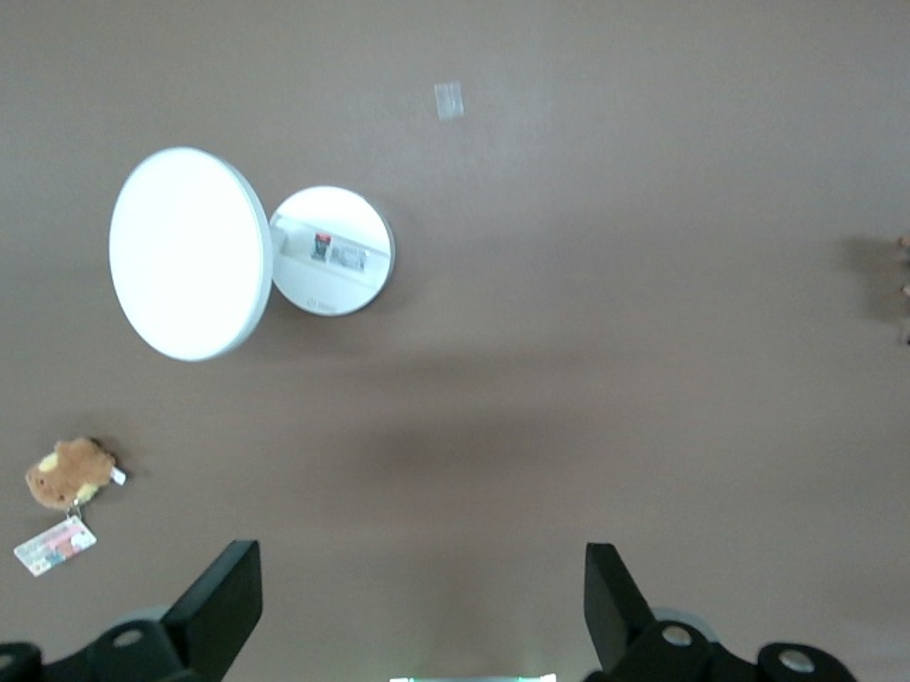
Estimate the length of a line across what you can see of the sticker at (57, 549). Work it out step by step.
True span ≈ 4.0 cm
Edge pixels: (47, 531), (64, 562)
Span in pixels = √((64 − 47)² + (562 − 531)²) = 35 px
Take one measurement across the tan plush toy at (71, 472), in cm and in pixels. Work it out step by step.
True span ≈ 6.5 cm
Edge pixels: (56, 444), (87, 500)
Span in pixels = √((87 − 56)² + (500 − 444)²) = 64 px
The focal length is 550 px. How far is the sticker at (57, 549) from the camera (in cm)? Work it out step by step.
Distance from the camera = focal length × true span / span in pixels = 550 × 4.0 / 35 = 62.9 cm
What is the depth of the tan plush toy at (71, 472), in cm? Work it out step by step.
Distance from the camera = focal length × true span / span in pixels = 550 × 6.5 / 64 = 55.9 cm
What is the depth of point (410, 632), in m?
0.631
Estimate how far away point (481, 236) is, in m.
0.538
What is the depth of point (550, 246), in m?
0.540
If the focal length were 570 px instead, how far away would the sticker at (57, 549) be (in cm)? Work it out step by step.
Distance from the camera = focal length × true span / span in pixels = 570 × 4.0 / 35 = 65.1 cm
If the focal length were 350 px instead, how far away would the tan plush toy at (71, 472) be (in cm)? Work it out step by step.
Distance from the camera = focal length × true span / span in pixels = 350 × 6.5 / 64 = 35.5 cm
